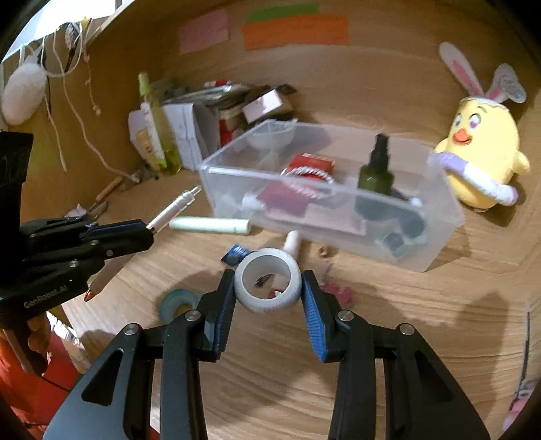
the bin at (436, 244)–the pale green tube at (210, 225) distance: 23.7 centimetres
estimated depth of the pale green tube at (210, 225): 23.8 centimetres
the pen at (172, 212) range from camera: 16.0 centimetres
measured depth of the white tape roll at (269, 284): 17.6 centimetres
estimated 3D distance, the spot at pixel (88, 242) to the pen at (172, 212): 7.6 centimetres
